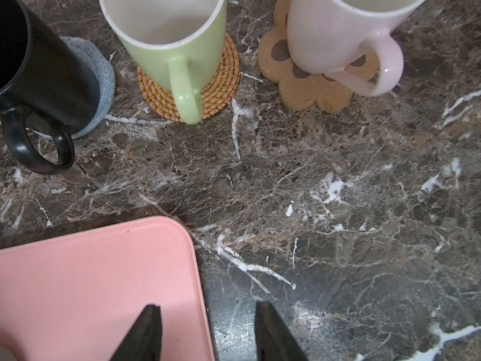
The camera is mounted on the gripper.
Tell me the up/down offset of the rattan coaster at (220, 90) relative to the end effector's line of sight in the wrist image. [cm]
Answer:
up: 4.1
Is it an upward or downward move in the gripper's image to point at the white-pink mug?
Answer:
up
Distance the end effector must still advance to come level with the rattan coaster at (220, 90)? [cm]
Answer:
20.4
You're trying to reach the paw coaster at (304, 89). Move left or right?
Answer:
right
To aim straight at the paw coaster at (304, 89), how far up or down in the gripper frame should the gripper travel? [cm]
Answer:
up: 4.3
